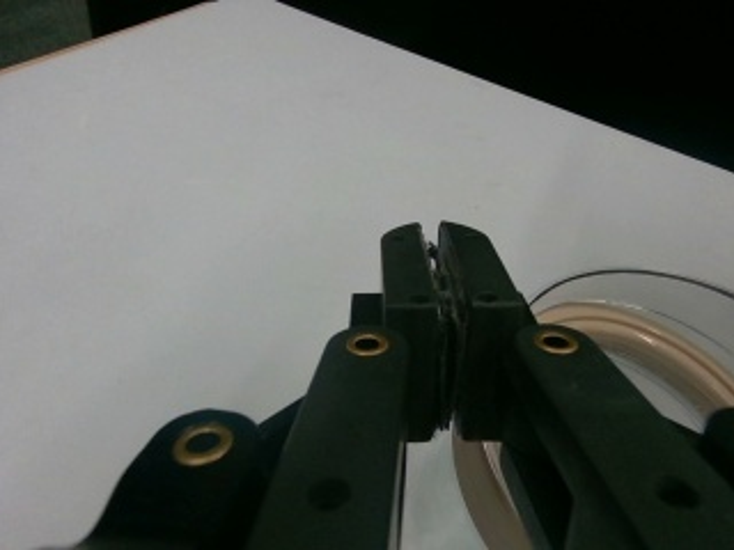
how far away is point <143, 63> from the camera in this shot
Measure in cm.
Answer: 37.3
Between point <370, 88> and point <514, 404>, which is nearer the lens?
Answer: point <514, 404>
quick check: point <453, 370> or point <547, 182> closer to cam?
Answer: point <453, 370>
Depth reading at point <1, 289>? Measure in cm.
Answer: 21.8
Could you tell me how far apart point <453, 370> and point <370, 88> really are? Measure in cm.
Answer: 35.3
